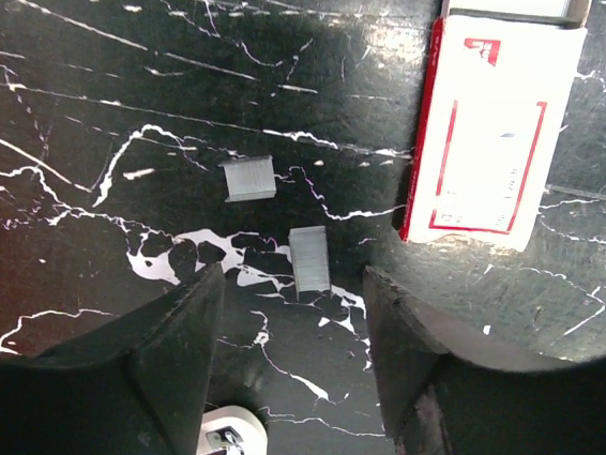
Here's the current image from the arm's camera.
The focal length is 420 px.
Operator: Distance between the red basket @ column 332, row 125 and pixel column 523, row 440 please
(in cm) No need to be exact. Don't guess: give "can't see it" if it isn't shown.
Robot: can't see it
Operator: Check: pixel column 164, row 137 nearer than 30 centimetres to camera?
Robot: yes
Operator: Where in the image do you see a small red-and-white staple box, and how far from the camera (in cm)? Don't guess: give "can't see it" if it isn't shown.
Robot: column 494, row 134, 12 centimetres
